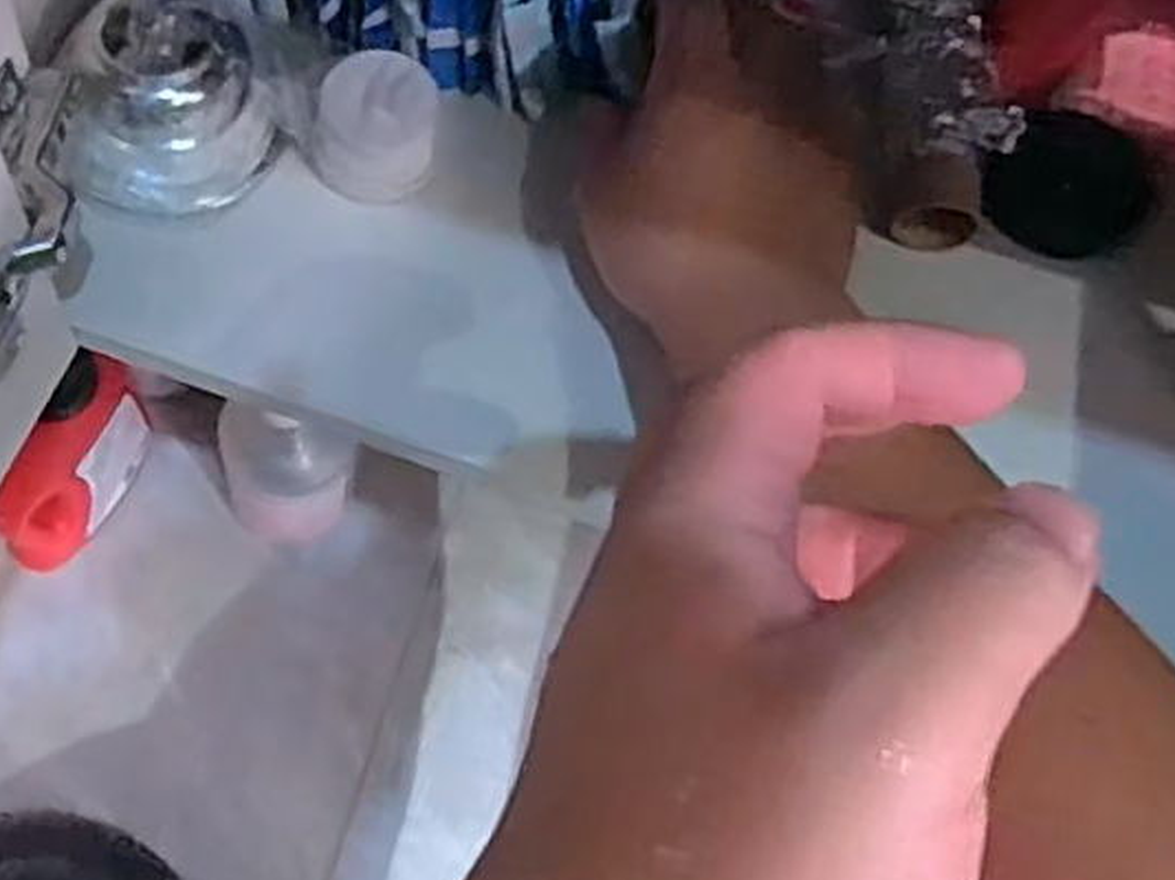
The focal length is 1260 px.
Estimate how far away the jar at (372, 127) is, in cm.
49.4
